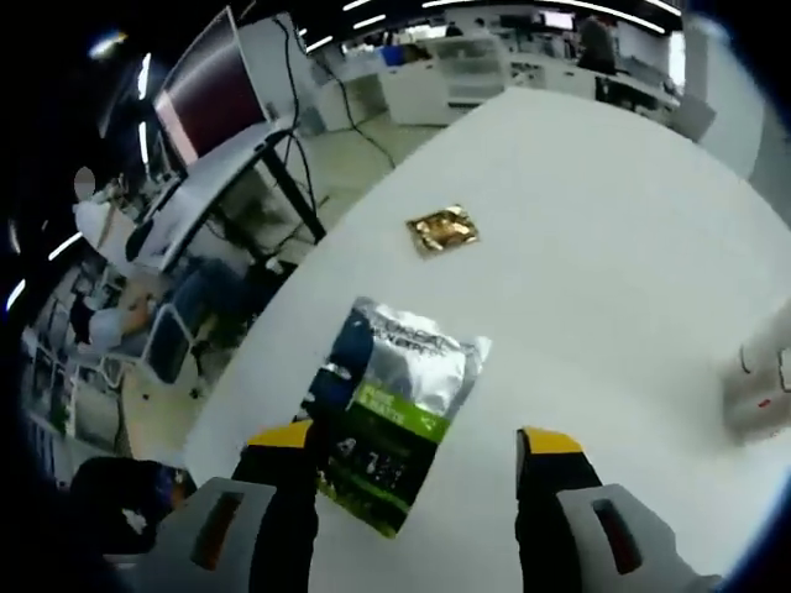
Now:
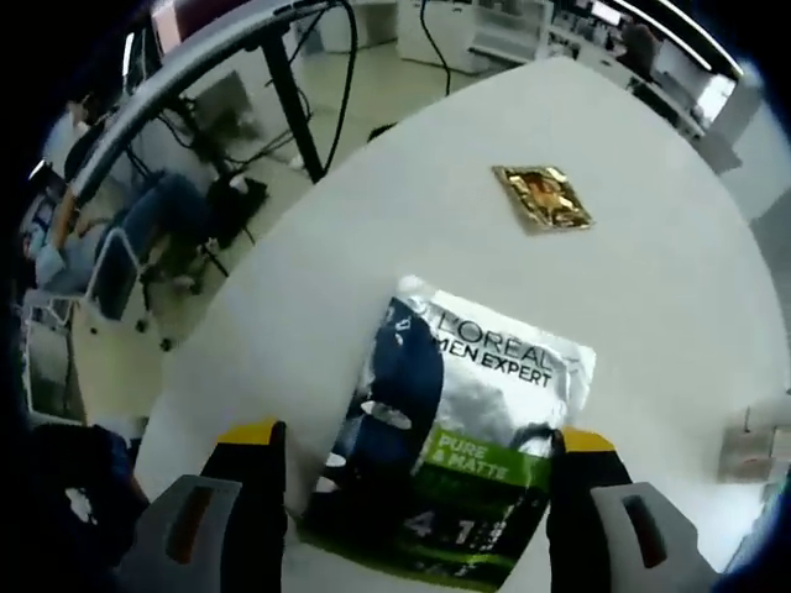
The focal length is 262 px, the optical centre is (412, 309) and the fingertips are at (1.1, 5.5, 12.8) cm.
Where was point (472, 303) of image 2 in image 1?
[397, 310]
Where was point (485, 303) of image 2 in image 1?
[402, 309]
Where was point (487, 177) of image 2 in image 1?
[401, 229]
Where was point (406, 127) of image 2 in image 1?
[363, 204]
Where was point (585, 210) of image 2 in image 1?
[475, 228]
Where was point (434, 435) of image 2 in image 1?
[361, 385]
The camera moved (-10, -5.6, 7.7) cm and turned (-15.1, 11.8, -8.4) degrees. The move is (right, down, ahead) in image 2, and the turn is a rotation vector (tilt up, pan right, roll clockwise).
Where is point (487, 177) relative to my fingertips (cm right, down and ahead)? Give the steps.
In image 1: (401, 229)
Lens distortion: too large to triangulate
Depth by eye ≈ 16.5 cm
Right of the camera ≈ 5.4 cm
Down from the camera ≈ -9.4 cm
Offset = (right, down, depth) - fingertips = (5.4, -9.4, 16.5) - (1.1, 5.5, 12.8) = (4.3, -14.9, 3.7) cm
Between the fingers? no
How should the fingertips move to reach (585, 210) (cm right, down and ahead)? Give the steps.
In image 1: (475, 228)
Lens distortion: too large to triangulate
Depth by eye ≈ 15.9 cm
Right of the camera ≈ 13.3 cm
Down from the camera ≈ -7.6 cm
Offset = (right, down, depth) - fingertips = (13.3, -7.6, 15.9) - (1.1, 5.5, 12.8) = (12.2, -13.1, 3.1) cm
Between the fingers? no
